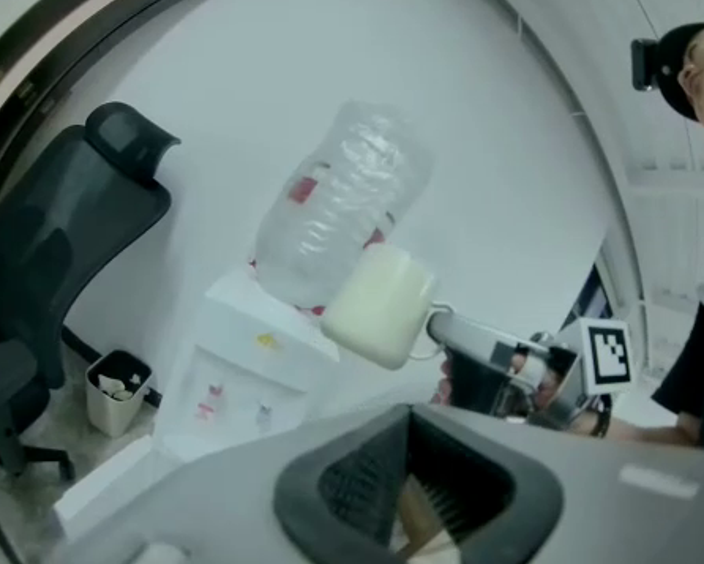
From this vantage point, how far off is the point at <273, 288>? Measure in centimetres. 49.1
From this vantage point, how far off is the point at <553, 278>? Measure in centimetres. 116.8
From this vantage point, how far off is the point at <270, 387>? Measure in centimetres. 46.2
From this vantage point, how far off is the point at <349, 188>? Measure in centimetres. 45.2
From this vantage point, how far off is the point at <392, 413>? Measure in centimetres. 9.4
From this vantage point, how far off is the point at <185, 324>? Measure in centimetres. 80.8
